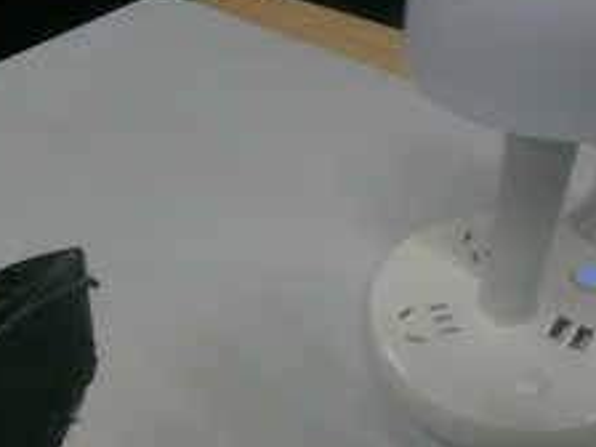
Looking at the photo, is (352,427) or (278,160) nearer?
(352,427)

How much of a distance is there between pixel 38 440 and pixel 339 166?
1.018ft

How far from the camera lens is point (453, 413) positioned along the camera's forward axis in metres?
0.21

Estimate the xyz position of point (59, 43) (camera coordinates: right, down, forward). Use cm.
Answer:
(-21.9, -16.5, 54.1)

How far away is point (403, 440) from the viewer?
23.3 centimetres

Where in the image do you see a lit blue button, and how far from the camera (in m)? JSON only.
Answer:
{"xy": [586, 278], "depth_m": 0.245}

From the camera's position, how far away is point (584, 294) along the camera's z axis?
24.1 cm

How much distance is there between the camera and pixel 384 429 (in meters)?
0.24

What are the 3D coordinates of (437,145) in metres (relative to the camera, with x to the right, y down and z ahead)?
(0.092, -0.051, 0.378)

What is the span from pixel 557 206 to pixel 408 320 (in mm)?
78

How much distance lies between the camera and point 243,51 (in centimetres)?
49.8

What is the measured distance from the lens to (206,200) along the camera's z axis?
14.03 inches

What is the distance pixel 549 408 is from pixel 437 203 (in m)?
0.15

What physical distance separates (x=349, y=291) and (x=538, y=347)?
3.88 inches

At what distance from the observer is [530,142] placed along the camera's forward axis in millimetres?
178

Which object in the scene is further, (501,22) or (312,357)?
(312,357)

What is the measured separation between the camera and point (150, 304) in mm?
299

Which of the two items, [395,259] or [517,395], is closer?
[517,395]
